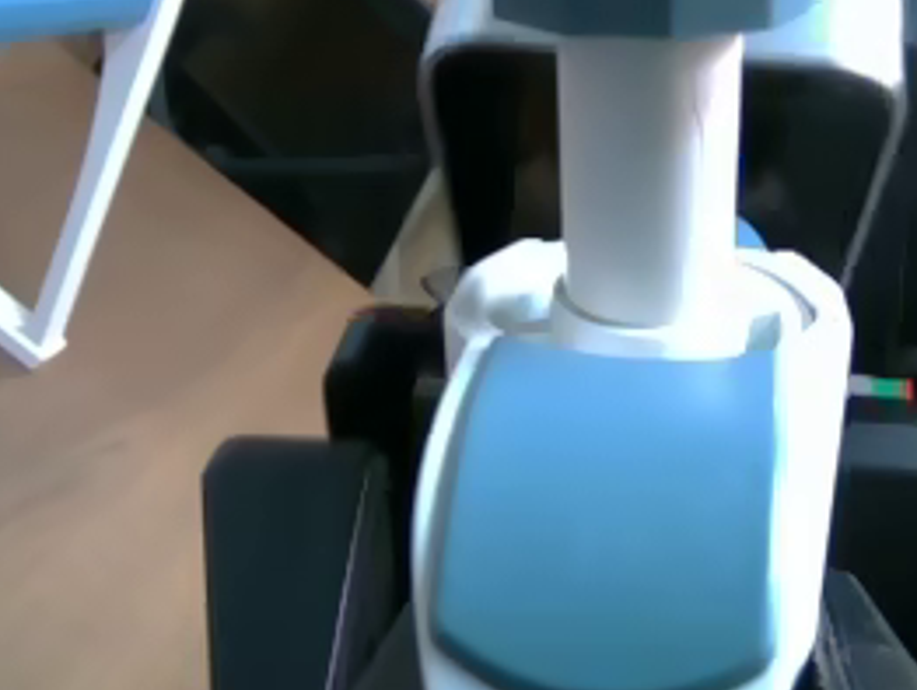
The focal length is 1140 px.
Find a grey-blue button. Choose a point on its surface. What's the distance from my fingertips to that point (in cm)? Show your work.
Where the fingertips would meet: at (607, 649), depth ≈ 9.6 cm
Grey-blue button: at (607, 492), depth ≈ 6.8 cm
Forward = object depth − fingertip depth = 6.8 − 9.6 = -2.8 cm
Right of the fingertips ≈ 0.0 cm
Down from the fingertips ≈ -2.0 cm
Total distance = √(forward² + right² + down²) = √((-2.8)² + 0.0² + (-2.0)²) = 3.4 cm
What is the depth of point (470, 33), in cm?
9.6
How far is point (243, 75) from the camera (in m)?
1.263
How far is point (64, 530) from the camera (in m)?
0.582
